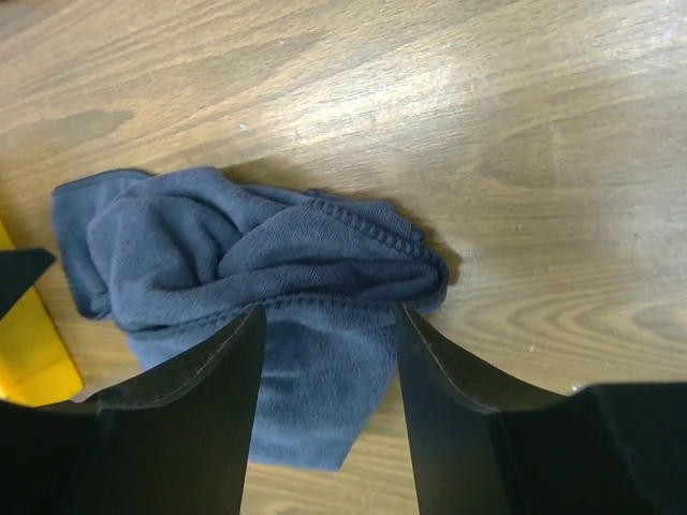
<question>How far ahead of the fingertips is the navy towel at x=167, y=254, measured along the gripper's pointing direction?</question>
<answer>6.1cm</answer>
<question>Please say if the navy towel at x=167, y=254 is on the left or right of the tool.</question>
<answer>left</answer>
